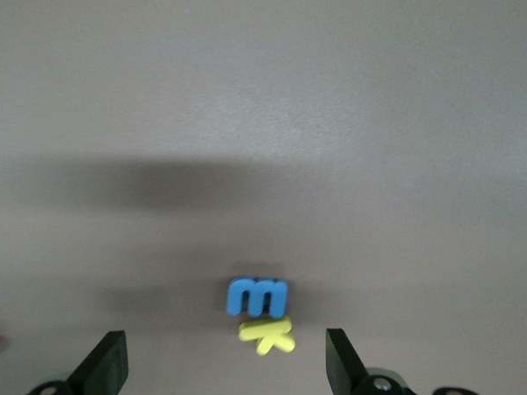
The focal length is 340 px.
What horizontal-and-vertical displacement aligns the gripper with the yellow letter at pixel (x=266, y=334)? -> 0.023 metres to the right, then 0.025 metres down.
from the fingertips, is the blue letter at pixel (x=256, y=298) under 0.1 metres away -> Yes.
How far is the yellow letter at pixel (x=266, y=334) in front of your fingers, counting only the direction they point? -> Around 0.050 metres.
